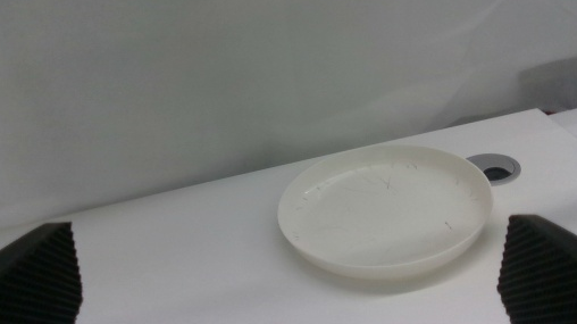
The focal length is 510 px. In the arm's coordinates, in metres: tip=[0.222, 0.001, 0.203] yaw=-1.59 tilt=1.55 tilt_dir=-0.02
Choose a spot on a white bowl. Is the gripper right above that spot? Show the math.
White bowl: pixel (386, 207)
Going straight down, the gripper lands: below the picture
Gap right in the picture ≈ 0.062 m
Gap up in the picture ≈ 0.300 m
Picture right, in the arm's axes = (cos(yaw), sin(yaw)) = (cos(-1.59), sin(-1.59)) = (-0.019, -1.000)
Picture up, in the arm's axes = (-sin(yaw), cos(yaw)) = (1.000, -0.019)
Move = gap right · picture right + gap up · picture up = 0.062 · (-0.019, -1.000) + 0.300 · (1.000, -0.019) = (0.299, -0.068) m
Target = tip + move = (0.222, 0.001) + (0.299, -0.068) = (0.521, -0.067) m
Distance to move = √(0.299² + (-0.068)²) = 0.307 m
Lined up (within 0.02 m)? 0.307 ≥ 0.02, so no
